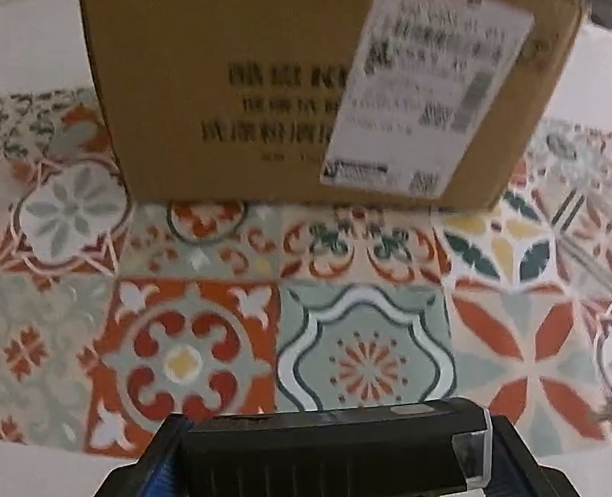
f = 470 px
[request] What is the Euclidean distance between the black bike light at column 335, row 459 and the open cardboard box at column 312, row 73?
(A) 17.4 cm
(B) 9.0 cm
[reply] (A) 17.4 cm
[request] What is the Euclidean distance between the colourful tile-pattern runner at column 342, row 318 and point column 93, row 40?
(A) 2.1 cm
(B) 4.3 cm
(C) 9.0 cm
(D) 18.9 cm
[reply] (D) 18.9 cm
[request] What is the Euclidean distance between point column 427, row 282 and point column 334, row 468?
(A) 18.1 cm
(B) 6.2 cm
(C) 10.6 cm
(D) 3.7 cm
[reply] (A) 18.1 cm
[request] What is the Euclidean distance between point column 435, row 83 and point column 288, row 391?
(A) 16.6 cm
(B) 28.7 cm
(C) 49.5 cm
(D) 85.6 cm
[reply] (A) 16.6 cm
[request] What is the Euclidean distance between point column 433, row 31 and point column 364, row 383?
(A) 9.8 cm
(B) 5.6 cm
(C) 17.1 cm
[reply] (C) 17.1 cm
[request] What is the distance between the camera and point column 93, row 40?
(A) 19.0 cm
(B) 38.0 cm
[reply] (A) 19.0 cm
